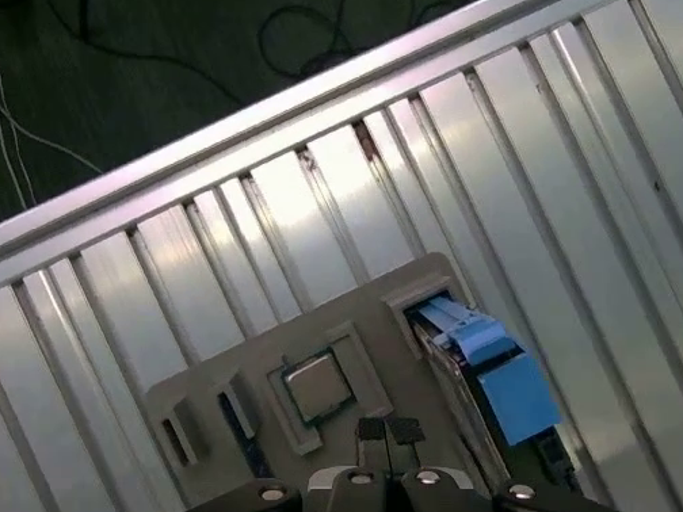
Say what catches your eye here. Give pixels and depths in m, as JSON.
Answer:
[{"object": "grey holder", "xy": [354, 317], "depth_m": 0.335}]

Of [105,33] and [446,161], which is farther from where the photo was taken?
[105,33]

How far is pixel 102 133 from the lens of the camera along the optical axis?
1.177 metres

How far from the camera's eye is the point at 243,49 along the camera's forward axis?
46.12 inches

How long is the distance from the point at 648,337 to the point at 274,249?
0.248m

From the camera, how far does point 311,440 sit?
327 mm

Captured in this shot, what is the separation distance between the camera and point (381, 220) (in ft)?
1.128

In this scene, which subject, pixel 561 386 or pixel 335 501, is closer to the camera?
pixel 335 501

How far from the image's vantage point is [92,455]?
346mm

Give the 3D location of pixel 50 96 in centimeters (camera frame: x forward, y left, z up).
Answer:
(117.6, 64.2, 35.2)

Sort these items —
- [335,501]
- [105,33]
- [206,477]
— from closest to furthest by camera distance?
[335,501] → [206,477] → [105,33]

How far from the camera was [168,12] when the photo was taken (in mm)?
1168

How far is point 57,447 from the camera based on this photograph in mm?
345

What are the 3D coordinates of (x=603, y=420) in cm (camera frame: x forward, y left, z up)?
(34.5, -16.8, -10.6)

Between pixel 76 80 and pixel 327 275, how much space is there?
108.6cm

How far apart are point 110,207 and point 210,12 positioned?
3.207ft

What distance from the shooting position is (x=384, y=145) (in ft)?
1.126

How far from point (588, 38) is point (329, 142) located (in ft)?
0.609
